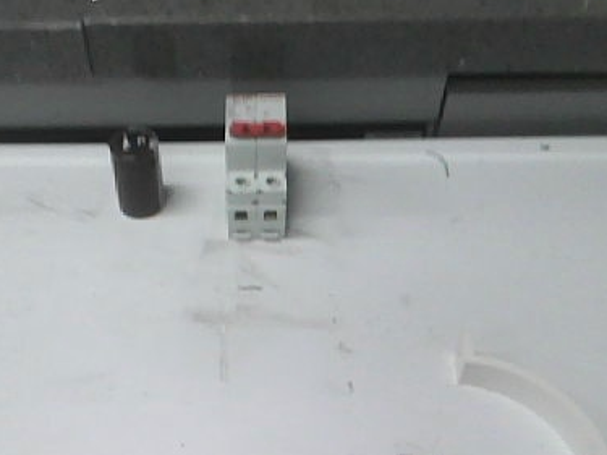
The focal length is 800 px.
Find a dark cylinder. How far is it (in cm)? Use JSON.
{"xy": [133, 146], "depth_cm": 47.0}
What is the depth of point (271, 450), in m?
0.398
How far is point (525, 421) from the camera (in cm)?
40.4
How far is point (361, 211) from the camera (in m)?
0.501
